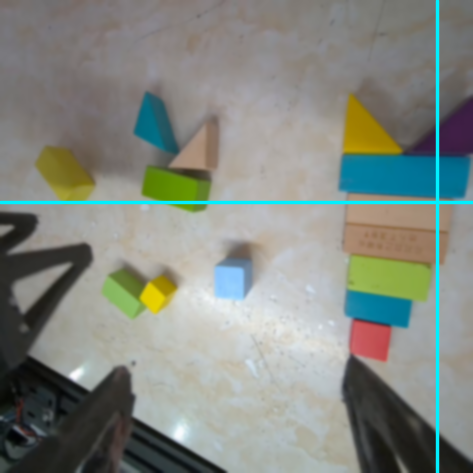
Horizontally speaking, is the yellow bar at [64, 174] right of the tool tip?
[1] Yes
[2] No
2

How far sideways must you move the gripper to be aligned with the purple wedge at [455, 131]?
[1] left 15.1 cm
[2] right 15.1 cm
2

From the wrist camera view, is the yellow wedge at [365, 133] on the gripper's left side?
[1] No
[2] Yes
1

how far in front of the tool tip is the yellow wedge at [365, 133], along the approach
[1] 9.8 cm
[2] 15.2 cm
2

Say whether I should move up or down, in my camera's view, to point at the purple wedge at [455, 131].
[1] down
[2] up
2

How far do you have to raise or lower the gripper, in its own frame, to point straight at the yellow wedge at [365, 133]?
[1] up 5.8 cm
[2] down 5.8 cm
1

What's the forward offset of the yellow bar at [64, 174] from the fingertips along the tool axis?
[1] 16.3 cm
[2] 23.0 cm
2

